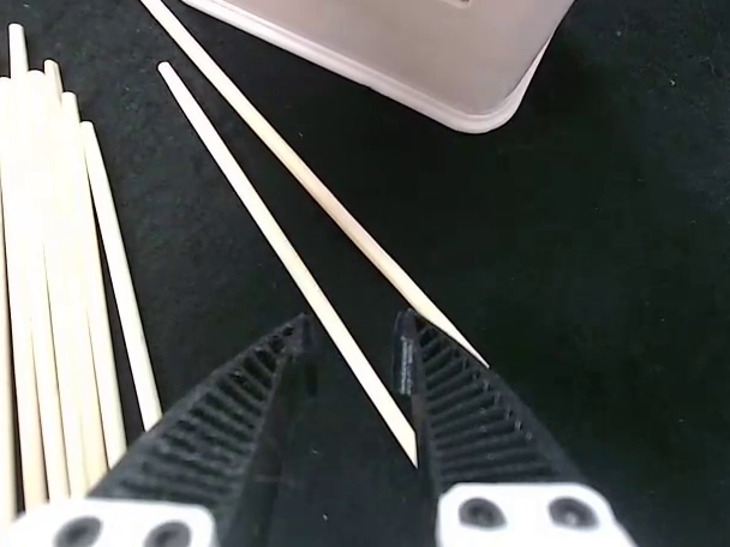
<question>What's the depth to pixel (716, 134)? A rough figure will do.</question>
<answer>21 centimeters</answer>
<question>i need the depth for the loose stick near (279, 238)
A rough figure will do.</question>
<answer>19 centimeters</answer>
<question>In this picture, how far from the camera is pixel (542, 94)? A rough figure will do.</question>
<answer>21 centimeters</answer>
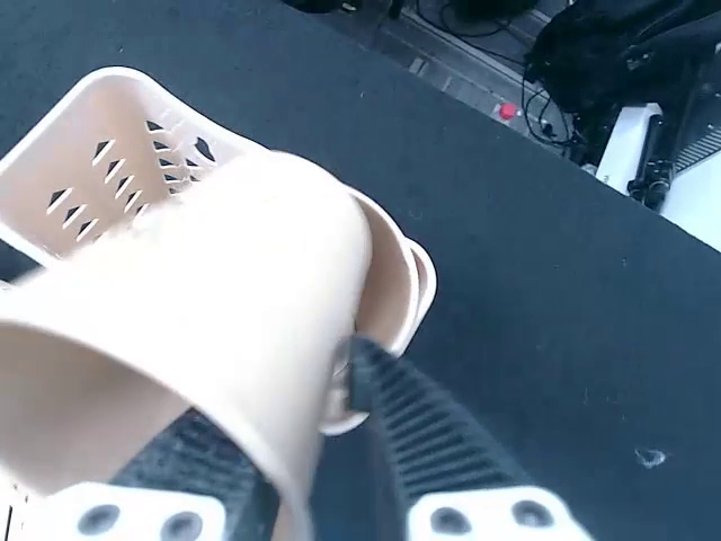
<question>What's the depth to pixel (679, 490)? A rough figure will do.</question>
<answer>35 centimeters</answer>
<question>i need the depth for the basket near (103, 148)
A rough figure will do.</question>
<answer>20 centimeters</answer>
<question>In this picture, how far from the camera is pixel (625, 396)? A rough figure will do.</question>
<answer>36 centimeters</answer>
